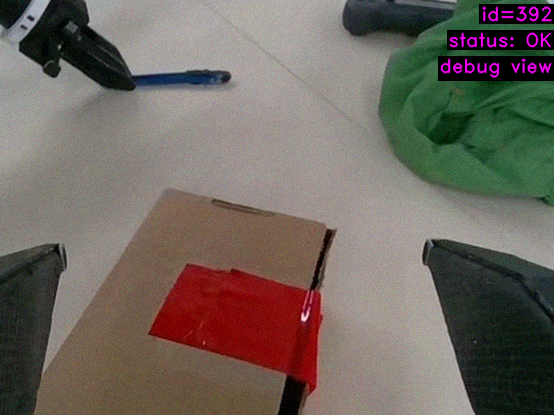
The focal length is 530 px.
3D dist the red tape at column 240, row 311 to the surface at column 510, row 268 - 16.0 cm
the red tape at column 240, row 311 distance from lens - 22.9 cm
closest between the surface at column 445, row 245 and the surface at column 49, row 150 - The surface at column 445, row 245
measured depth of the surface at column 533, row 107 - 41.4 cm
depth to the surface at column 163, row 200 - 28.3 cm
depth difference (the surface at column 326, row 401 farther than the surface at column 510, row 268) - 18.6 cm
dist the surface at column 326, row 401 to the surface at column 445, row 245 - 19.2 cm
